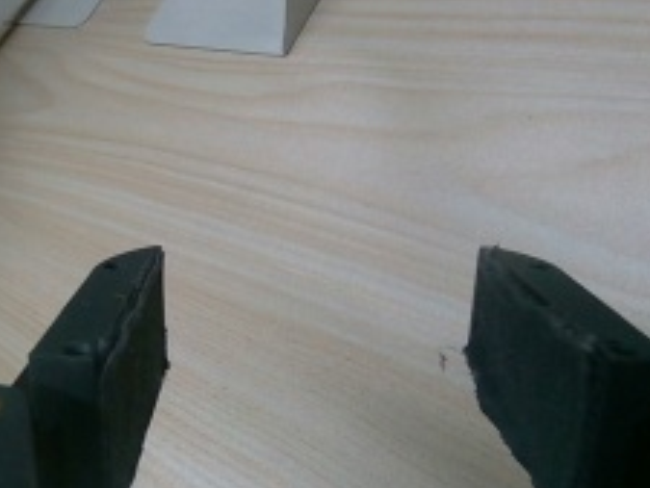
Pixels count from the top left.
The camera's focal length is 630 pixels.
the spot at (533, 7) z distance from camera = 19.6 centimetres.
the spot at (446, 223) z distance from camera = 17.4 centimetres.
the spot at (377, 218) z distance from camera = 18.3 centimetres.
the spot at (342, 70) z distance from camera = 21.5 centimetres.
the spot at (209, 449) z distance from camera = 17.0 centimetres.
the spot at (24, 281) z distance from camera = 23.2 centimetres.
